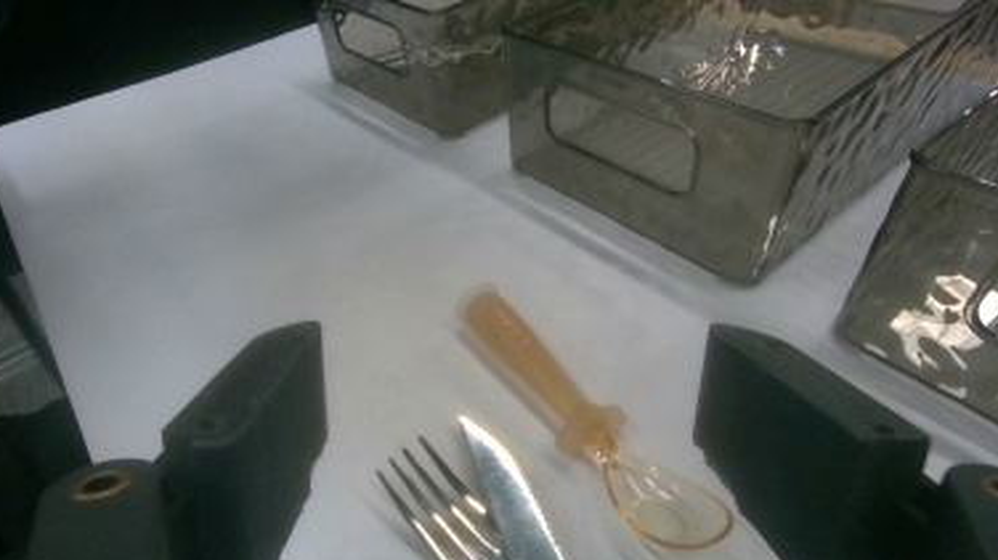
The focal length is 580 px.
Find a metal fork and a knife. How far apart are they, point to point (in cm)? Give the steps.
Metal fork: pixel (457, 532), depth ~ 18.2 cm
Knife: pixel (534, 558), depth ~ 17.1 cm
Gap across the image ~ 2.3 cm
Depth gap = 18.2 - 17.1 = 1.1 cm
Straight-line distance = sqrt(gap across the image**2 + depth gap**2) = sqrt(2.3**2 + 1.1**2) = 2.5 cm
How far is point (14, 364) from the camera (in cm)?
120.1
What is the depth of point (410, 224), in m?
0.302
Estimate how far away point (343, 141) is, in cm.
37.2
